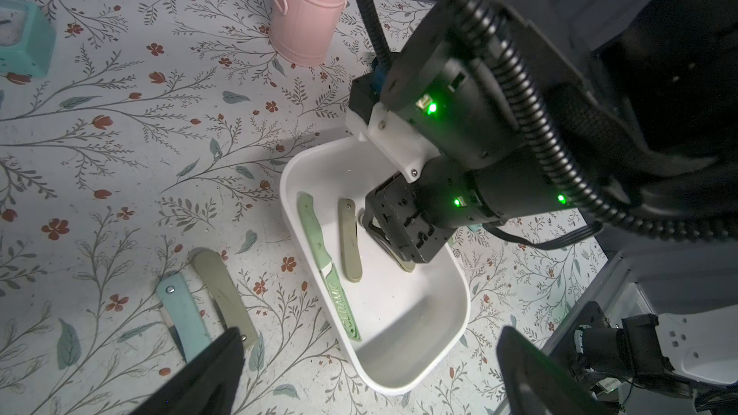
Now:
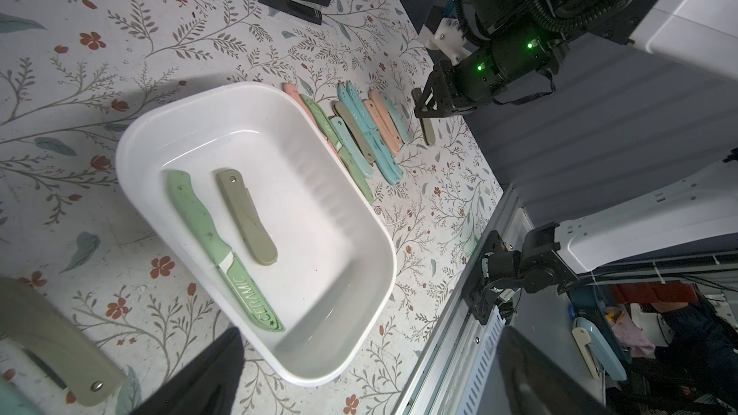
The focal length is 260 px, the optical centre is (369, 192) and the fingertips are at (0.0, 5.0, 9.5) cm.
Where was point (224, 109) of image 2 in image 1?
[345, 153]
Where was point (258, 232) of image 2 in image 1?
[353, 252]
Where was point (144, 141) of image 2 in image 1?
[296, 172]
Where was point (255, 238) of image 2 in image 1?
[350, 256]
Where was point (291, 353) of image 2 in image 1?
[366, 362]
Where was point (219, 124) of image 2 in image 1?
[340, 163]
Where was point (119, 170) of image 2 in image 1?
[282, 190]
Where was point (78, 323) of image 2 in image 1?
[239, 291]
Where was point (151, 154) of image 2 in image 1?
[295, 181]
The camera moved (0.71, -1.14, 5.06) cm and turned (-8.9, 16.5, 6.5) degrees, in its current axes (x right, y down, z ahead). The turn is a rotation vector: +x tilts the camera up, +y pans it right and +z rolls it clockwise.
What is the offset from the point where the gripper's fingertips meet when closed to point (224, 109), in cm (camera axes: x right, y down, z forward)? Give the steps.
Match in image 1: (345, 153)
Lens distortion: small
With the camera's turn undone = (345, 153) rotated by (8.9, -16.5, -6.5) degrees = (255, 113)
Parallax in x = 255 - 224 = 31 px
Pixels from centre = 255 - 369 = -114 px
Depth = (focal length · move right - pixels from centre · move ahead) / parallax = (260 · 0.71 - (-114) · 5.06) / 31 = (184.6 - (-576.84)) / 31 = 761.44 / 31 = 24.6 cm
Right of the camera ≈ -13.7 cm
Down from the camera ≈ -7.4 cm
Offset = (right, down, depth) - fingertips = (-13.7, -7.4, 24.6) - (0.0, 5.0, 9.5) = (-13.7, -12.4, 15.1) cm
Between the fingers? no
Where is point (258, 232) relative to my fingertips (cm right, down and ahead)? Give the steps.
Match in image 1: (353, 252)
Lens distortion: small
With the camera's turn undone = (353, 252) rotated by (8.9, -16.5, -6.5) degrees = (281, 218)
Parallax in x = 281 - 258 = 23 px
Pixels from centre = 281 - 369 = -88 px
Depth = (focal length · move right - pixels from centre · move ahead) / parallax = (260 · 0.71 - (-88) · 5.06) / 23 = (184.6 - (-445.28)) / 23 = 629.88 / 23 = 27.4 cm
Right of the camera ≈ -11.6 cm
Down from the camera ≈ 4.0 cm
Offset = (right, down, depth) - fingertips = (-11.6, 4.0, 27.4) - (0.0, 5.0, 9.5) = (-11.6, -1.0, 17.9) cm
Between the fingers? no
